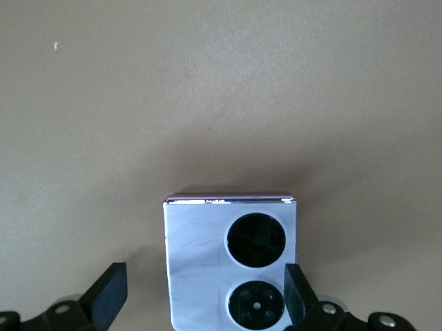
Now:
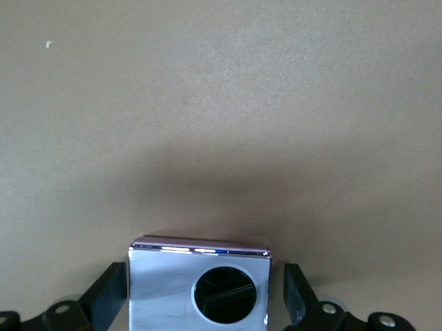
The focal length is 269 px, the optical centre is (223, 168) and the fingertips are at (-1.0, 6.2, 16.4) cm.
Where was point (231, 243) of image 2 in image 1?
[258, 193]
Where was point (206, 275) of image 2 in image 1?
[237, 223]
